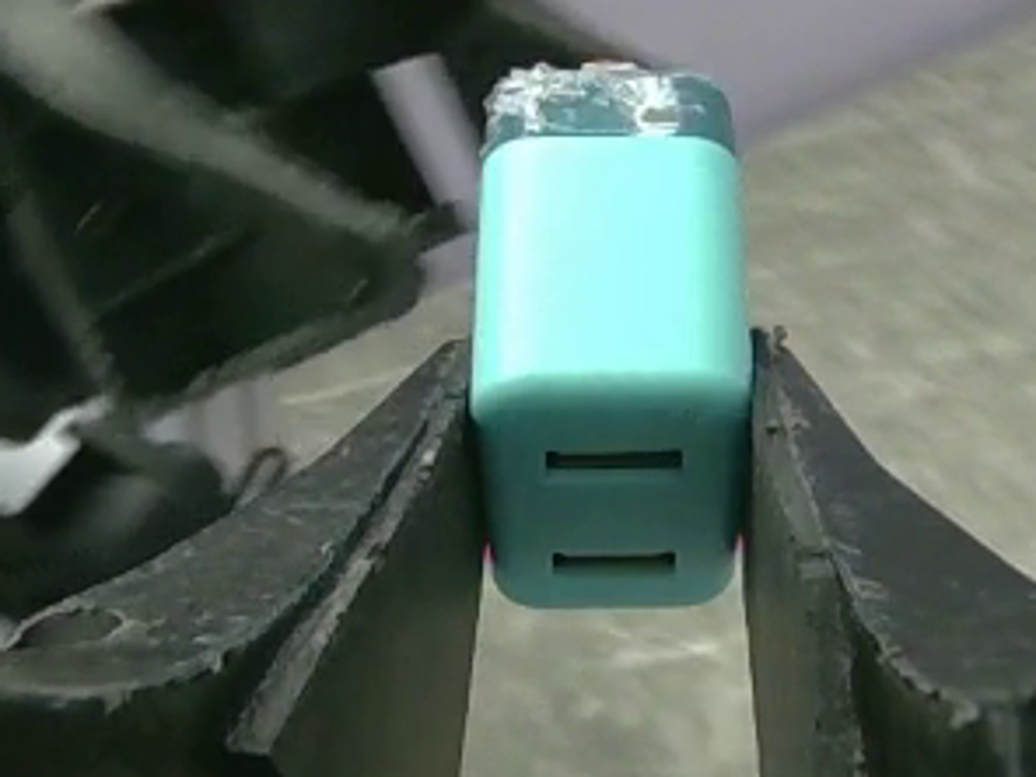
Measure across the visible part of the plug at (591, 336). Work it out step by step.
Actual size ≈ 2.5 cm
Endpoints: (474, 336), (750, 336)
Size in the image = 750 - 474 = 276 px
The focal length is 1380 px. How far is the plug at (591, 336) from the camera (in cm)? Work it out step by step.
Depth = focal length × actual size / size in the image = 1380 × 2.5 / 276 = 12.5 cm
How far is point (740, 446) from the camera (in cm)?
12.6
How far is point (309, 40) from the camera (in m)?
0.313
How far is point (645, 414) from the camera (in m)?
0.119
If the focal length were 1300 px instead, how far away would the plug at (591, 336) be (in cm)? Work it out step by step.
Depth = focal length × actual size / size in the image = 1300 × 2.5 / 276 = 11.8 cm
